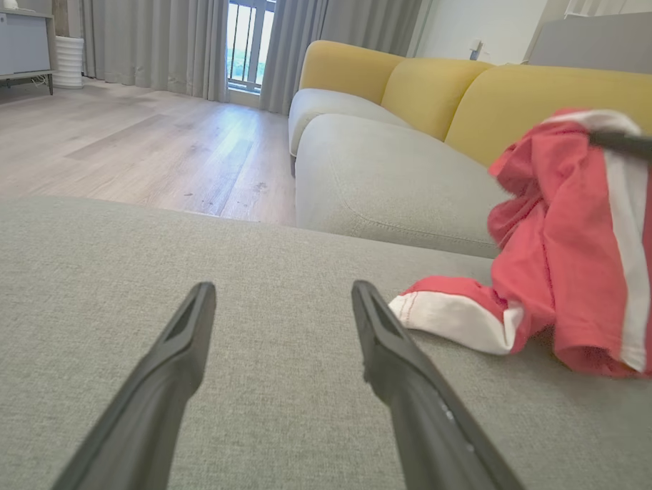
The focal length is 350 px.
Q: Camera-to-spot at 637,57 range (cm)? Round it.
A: 119 cm.
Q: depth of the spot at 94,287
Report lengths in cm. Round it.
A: 22 cm.
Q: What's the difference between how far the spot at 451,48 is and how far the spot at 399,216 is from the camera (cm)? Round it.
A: 188 cm.
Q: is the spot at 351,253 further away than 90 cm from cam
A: No.
